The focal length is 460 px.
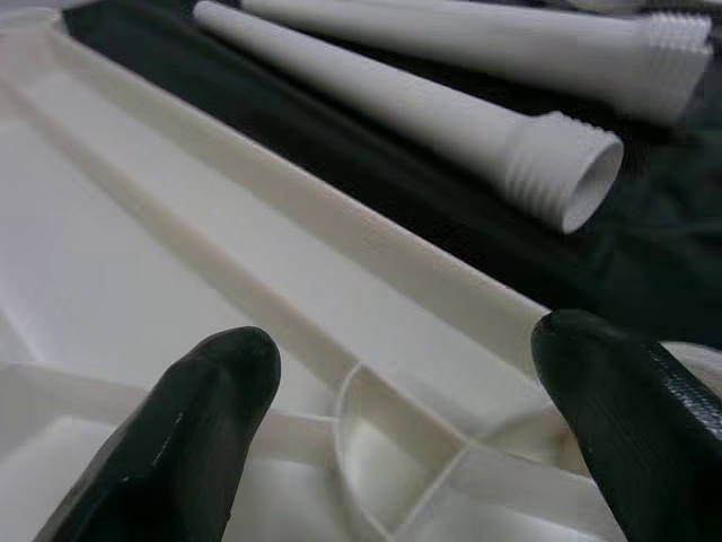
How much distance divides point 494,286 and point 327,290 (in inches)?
2.18

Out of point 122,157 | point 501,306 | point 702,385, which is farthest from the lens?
point 122,157

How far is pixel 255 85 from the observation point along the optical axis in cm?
25.3

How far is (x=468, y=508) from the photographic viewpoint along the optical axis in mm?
109

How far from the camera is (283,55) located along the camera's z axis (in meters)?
0.267

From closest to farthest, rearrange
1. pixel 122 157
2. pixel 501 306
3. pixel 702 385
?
1. pixel 702 385
2. pixel 501 306
3. pixel 122 157

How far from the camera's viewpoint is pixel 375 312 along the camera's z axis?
0.151m

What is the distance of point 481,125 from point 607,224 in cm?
6.5

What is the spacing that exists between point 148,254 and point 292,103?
0.367 ft

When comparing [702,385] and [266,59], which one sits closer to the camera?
[702,385]

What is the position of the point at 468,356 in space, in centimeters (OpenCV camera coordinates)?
(3.1, 2.6, 13.9)

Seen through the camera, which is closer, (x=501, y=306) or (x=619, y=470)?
(x=619, y=470)

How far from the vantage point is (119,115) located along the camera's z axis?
9.35 inches

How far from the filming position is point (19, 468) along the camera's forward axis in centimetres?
12.5

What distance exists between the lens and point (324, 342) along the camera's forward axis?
0.466 ft

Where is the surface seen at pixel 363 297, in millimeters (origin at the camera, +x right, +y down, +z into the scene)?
(-1, 9, 155)

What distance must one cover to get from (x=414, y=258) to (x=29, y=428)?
0.408 feet

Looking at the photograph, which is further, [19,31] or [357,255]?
[19,31]

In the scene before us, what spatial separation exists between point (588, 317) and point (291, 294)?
0.318 ft

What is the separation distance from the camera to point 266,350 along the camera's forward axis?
96mm

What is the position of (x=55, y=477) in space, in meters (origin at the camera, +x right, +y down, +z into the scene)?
(-0.085, 0.056, 0.124)

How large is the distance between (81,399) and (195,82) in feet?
0.626

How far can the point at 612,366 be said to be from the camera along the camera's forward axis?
0.074 metres
